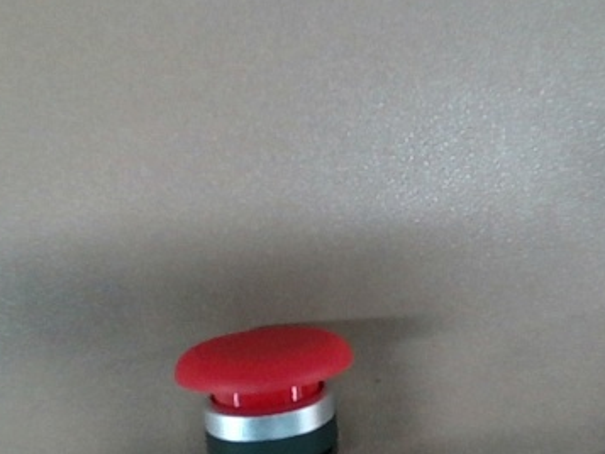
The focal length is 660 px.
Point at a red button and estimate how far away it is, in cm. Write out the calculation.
Pixel: (261, 371)
Edge pixels: (177, 381), (352, 359)
Size in the image = sqrt((352 - 177)**2 + (381 - 359)**2) = 176 px
Real size ~ 3.9 cm
Depth = focal length * real size / size in the image = 660 * 3.9 / 176 = 14.6 cm
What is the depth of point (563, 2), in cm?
15.1
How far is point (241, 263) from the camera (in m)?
0.160
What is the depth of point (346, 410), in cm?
16.5
